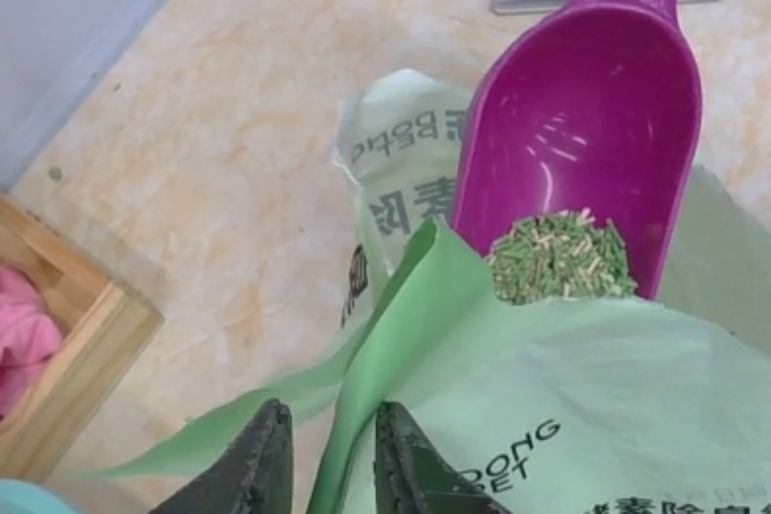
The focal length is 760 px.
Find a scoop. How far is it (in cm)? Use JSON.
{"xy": [587, 110], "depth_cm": 20.3}
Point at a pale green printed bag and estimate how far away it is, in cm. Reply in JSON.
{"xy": [647, 431], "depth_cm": 19.1}
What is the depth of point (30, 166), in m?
0.63
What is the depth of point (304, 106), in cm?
56.1
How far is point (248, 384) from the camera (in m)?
0.50
